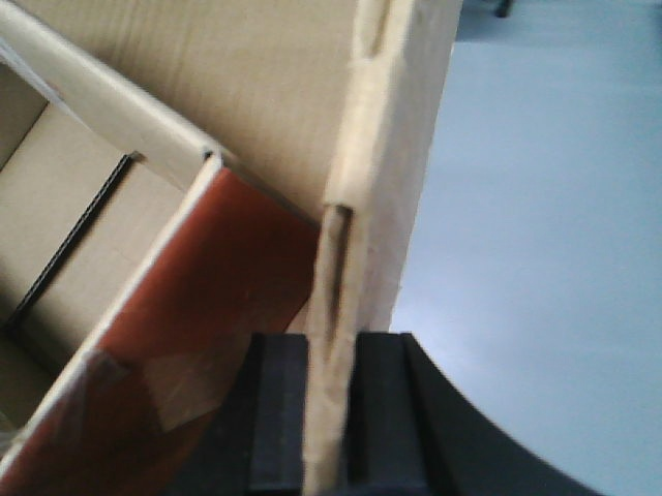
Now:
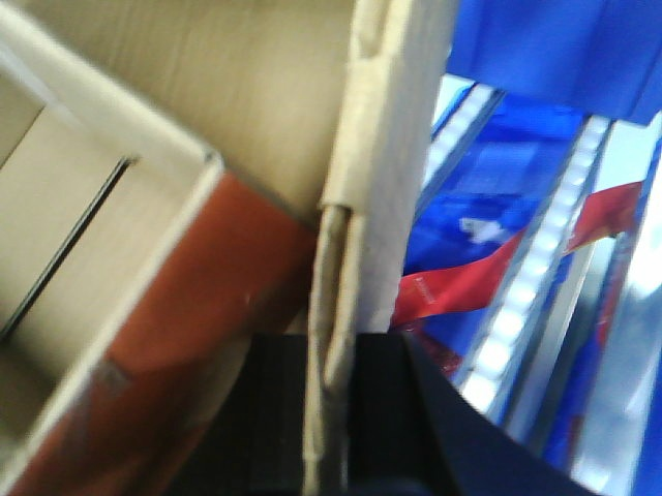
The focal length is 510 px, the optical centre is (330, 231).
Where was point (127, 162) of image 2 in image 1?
[129, 160]
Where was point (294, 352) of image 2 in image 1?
on the gripper
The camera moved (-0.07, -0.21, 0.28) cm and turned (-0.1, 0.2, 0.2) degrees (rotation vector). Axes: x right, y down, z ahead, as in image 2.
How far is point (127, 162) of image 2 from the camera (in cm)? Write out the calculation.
Match in image 1: (129, 160)
Lens distortion: small
Corrected for the turn = (129, 160) rotated by (0.1, -0.2, -0.2) degrees = (127, 160)
Shift in y = 160 - 162 = -2 px, too small to triangulate
Depth by eye ~ 30.9 cm
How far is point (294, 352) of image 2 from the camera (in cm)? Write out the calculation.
Match in image 1: it moves with the camera, so can't triangulate
Depth by eye ~ 9.4 cm
